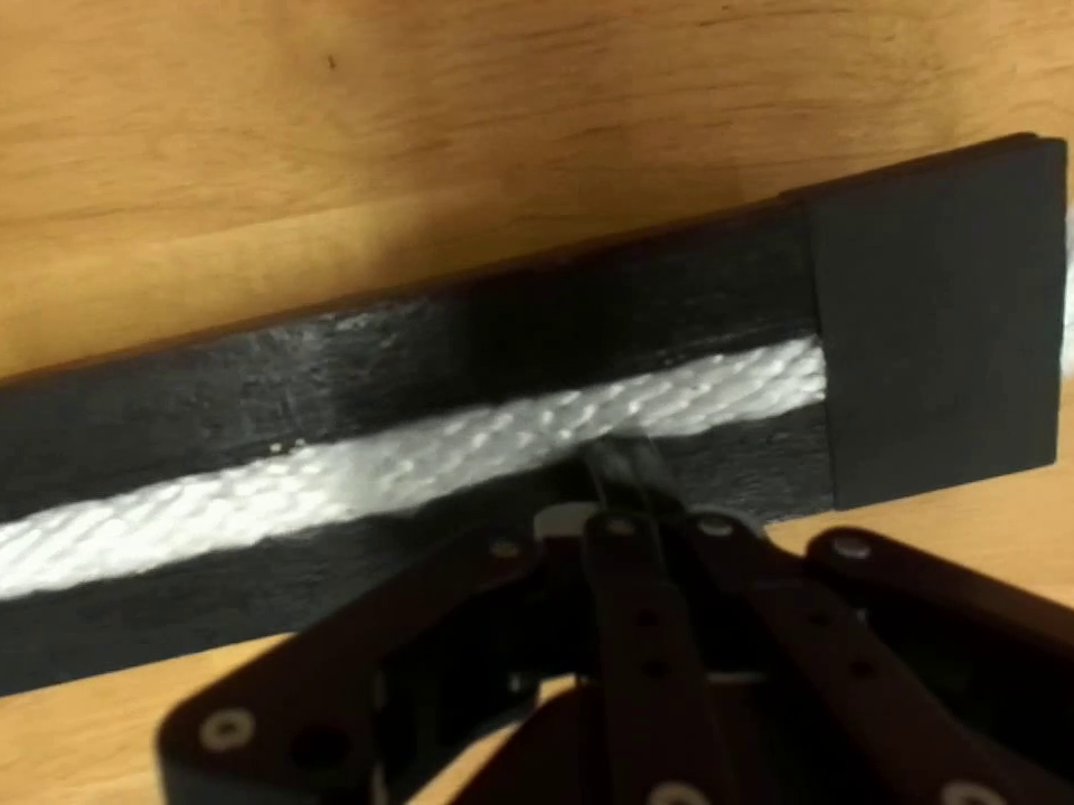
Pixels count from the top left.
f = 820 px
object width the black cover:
5.0 centimetres.
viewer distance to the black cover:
16.6 centimetres.
